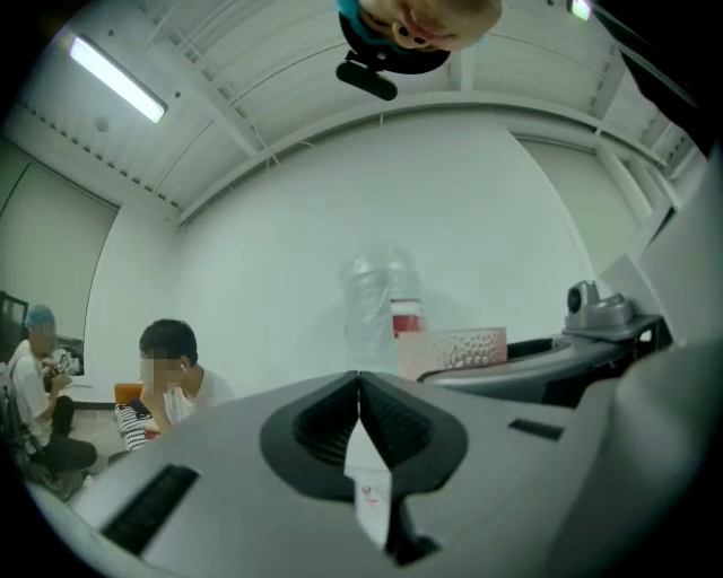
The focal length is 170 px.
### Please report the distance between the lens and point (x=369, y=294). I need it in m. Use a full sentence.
The distance between the lens and point (x=369, y=294) is 0.458 m.

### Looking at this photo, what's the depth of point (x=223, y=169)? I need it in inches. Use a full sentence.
The range from the camera to point (x=223, y=169) is 56.6 in.

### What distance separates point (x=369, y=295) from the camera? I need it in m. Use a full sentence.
Point (x=369, y=295) is at a depth of 0.458 m.

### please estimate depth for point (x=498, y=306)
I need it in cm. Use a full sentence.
The camera sees point (x=498, y=306) at a depth of 60.2 cm.

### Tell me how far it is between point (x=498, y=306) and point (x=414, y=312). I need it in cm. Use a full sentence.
Measured in 3D, the distance from point (x=498, y=306) to point (x=414, y=312) is 46.5 cm.

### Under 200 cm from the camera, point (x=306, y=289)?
Yes

